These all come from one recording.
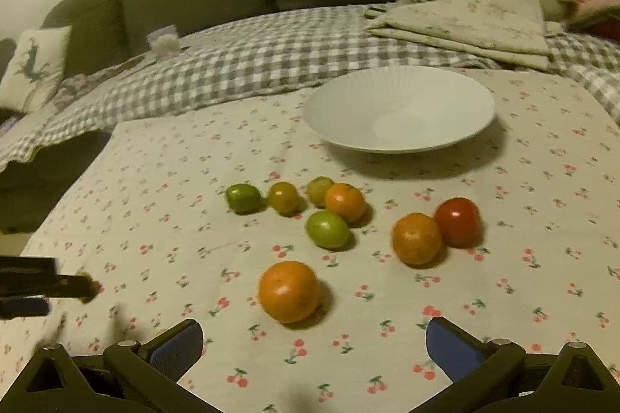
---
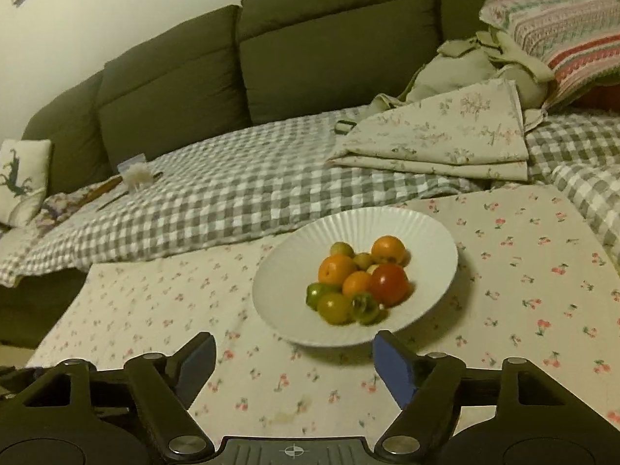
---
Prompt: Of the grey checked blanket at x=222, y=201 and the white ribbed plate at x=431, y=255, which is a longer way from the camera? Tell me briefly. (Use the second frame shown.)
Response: the grey checked blanket

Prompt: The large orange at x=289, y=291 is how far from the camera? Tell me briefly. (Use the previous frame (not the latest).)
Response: It's about 220 mm away.

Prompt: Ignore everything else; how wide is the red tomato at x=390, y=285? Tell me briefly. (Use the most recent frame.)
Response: Approximately 39 mm.

